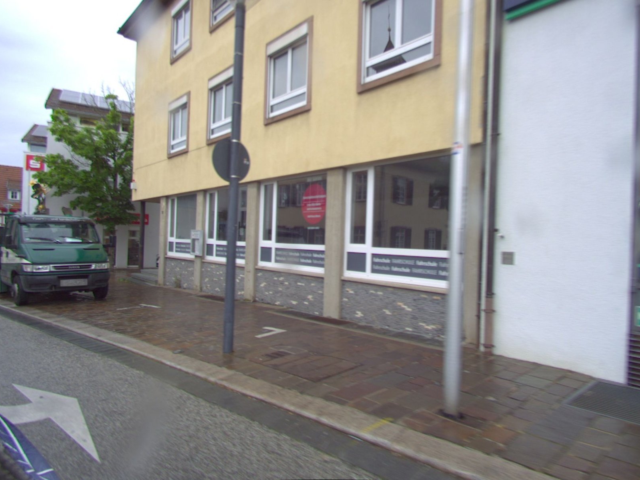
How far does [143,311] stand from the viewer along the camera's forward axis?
84.2ft

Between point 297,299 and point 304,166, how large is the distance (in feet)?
9.18

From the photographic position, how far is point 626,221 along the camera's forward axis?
4083 mm

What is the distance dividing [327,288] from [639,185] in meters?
5.25

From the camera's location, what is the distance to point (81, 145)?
21.6 metres

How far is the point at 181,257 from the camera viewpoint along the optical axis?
13719mm

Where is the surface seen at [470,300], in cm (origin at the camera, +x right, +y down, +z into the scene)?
(216, 84, 568)

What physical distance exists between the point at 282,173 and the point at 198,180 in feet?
14.7

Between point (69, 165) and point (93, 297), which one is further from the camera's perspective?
point (69, 165)

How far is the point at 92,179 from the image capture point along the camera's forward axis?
21.3m

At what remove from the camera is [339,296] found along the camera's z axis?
7.72 metres

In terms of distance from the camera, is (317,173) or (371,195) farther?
(317,173)

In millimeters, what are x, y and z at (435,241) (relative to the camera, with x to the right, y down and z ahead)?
(3939, 29, 13519)

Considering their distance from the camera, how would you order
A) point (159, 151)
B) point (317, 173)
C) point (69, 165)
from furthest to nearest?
1. point (69, 165)
2. point (159, 151)
3. point (317, 173)

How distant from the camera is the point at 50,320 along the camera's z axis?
7.84 metres

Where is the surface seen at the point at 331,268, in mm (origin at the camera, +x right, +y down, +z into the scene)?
(239, 540, 7891)

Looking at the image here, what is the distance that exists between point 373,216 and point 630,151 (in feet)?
13.0

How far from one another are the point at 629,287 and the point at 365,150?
4449mm

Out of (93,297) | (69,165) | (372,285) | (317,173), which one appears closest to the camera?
(372,285)

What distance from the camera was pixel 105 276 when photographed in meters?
10.5

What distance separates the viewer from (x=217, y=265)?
1166 centimetres

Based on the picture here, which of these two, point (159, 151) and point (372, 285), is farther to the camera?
point (159, 151)

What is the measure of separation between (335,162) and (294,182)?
3.35 m
